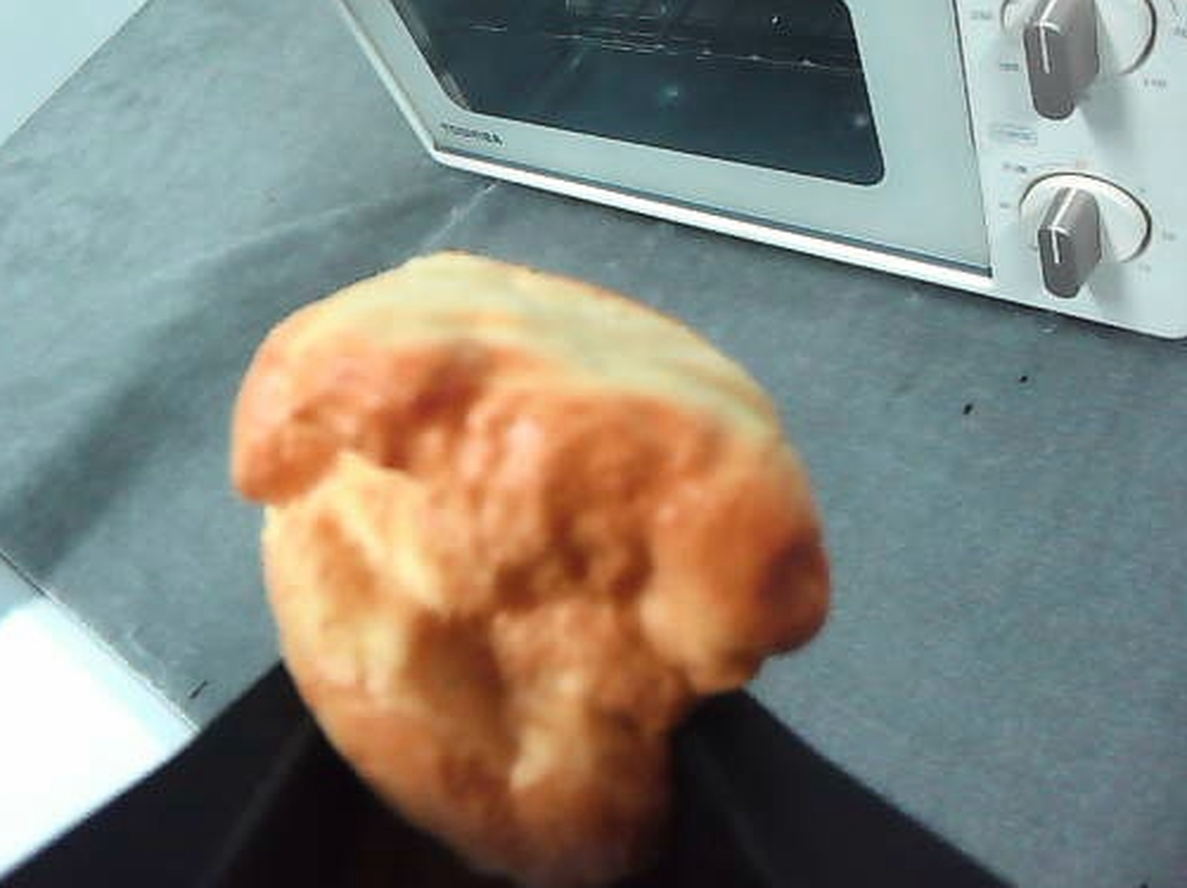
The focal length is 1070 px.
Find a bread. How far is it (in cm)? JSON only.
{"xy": [546, 536], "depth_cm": 7.9}
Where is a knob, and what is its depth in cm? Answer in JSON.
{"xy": [1081, 20], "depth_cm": 26.1}
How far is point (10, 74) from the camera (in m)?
1.527
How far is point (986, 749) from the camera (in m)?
0.324
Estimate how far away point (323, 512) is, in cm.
8.4
